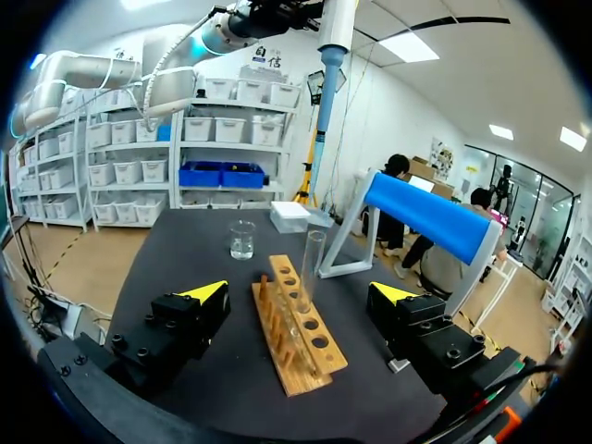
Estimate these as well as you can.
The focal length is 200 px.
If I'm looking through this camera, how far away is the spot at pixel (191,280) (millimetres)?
Roughly 359 millimetres from the viewpoint.

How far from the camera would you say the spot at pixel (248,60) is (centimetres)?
Maybe 174.9 centimetres.

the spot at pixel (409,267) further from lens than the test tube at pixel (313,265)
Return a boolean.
true

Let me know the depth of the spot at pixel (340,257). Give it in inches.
The camera is 22.0 inches from the spot at pixel (340,257).

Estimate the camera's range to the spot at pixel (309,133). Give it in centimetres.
I'd say 237.4 centimetres.

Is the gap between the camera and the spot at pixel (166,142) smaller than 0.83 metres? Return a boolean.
false

